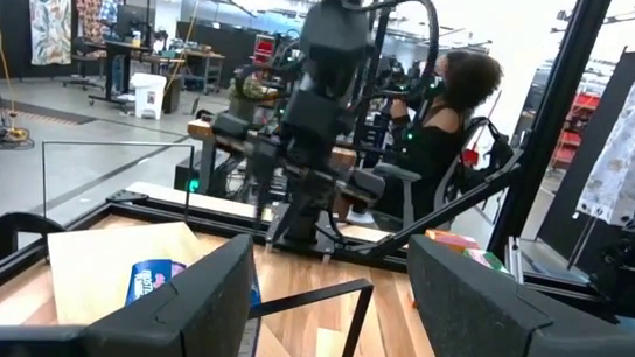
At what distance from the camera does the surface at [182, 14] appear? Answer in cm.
From the lens, the surface at [182, 14] is about 487.4 cm away.
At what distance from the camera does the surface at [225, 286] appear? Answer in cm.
From the lens, the surface at [225, 286] is about 7.6 cm away.
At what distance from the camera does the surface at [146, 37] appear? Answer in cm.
From the lens, the surface at [146, 37] is about 491.2 cm away.
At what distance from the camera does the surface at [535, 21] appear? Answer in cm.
From the lens, the surface at [535, 21] is about 424.3 cm away.
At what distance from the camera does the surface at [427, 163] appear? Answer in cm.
From the lens, the surface at [427, 163] is about 191.2 cm away.
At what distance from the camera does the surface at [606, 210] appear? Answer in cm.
From the lens, the surface at [606, 210] is about 309.0 cm away.
